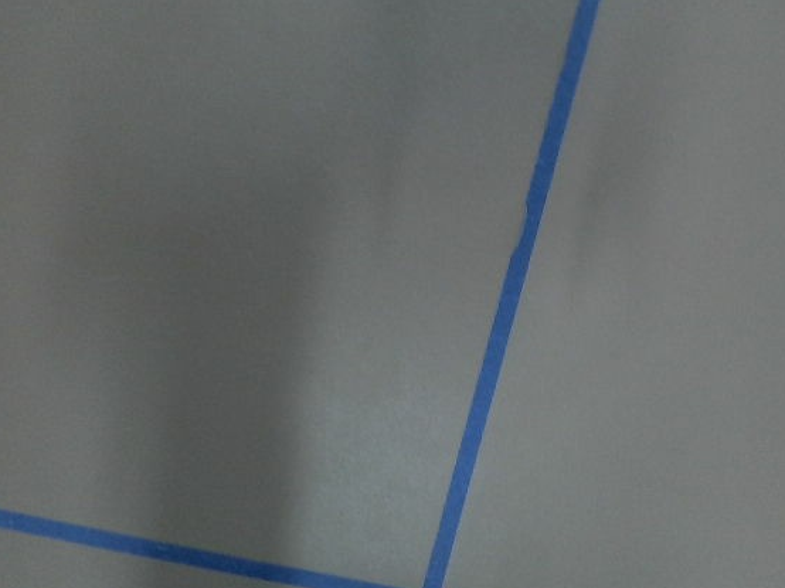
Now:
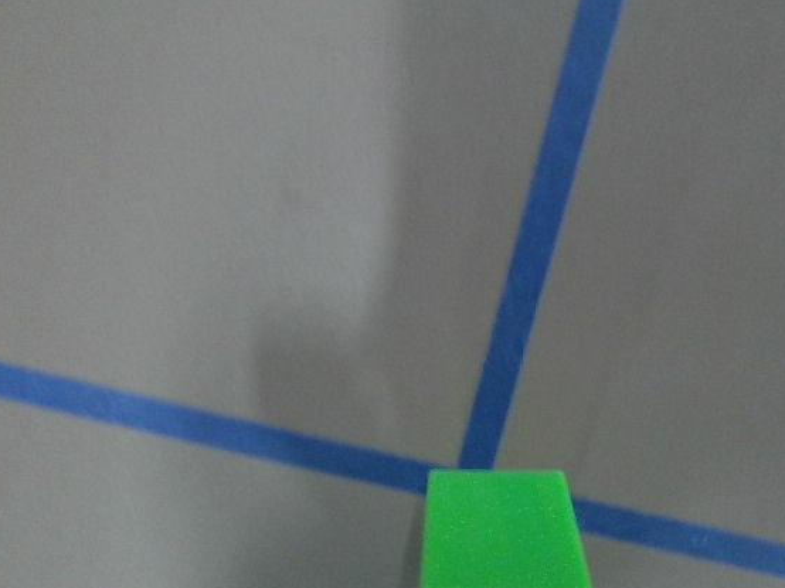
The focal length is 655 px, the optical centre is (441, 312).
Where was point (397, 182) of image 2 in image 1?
[393, 457]
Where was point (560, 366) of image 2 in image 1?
[474, 541]
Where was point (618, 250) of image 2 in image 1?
[500, 485]
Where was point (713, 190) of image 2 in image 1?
[543, 457]
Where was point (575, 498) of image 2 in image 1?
out of view
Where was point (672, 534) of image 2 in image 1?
out of view
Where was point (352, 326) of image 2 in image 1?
[370, 525]
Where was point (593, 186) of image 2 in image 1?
[486, 457]
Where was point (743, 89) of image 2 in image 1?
[553, 413]
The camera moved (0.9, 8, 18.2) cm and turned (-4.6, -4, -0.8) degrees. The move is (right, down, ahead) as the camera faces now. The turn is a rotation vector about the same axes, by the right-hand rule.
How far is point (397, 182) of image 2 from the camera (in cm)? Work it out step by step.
Same point in image 1: (393, 457)
Lens distortion: small
Corrected for the turn = (393, 457) rotated by (4.6, 4, 0.8) degrees = (438, 402)
Shift in y = 402 - 182 = 220 px
Pixels from centre = 402 - 312 = 90 px
Depth = (focal length * move down - pixels from centre * move ahead) / shift = (655 * 8 - 90 * 18.2) / 220 = (5240 - 1638) / 220 = 3602 / 220 = 16.4 cm
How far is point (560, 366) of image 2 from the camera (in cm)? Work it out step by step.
Same point in image 1: (474, 541)
Lens distortion: small
Corrected for the turn = (474, 541) rotated by (4.6, 4, 0.8) degrees = (516, 485)
Shift in y = 485 - 366 = 119 px
Pixels from centre = 485 - 312 = 173 px
Depth = (focal length * move down - pixels from centre * move ahead) / shift = (655 * 8 - 173 * 18.2) / 119 = (5240 - 3148.6) / 119 = 2091.4 / 119 = 17.6 cm
